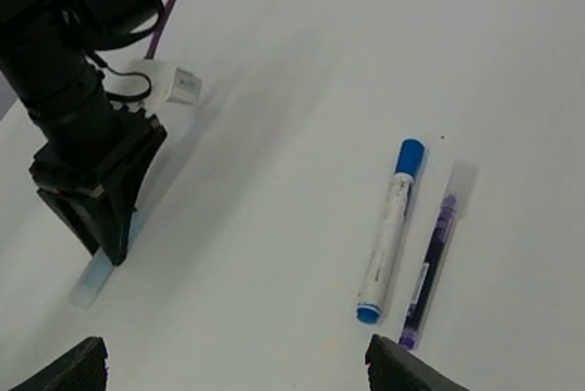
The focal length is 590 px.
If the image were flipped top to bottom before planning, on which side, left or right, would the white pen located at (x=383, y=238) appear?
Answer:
right
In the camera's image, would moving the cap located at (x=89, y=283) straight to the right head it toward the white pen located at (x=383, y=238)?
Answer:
yes
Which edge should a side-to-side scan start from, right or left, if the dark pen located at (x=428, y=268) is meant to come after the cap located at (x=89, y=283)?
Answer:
left
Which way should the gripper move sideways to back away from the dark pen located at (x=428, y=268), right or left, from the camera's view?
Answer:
left
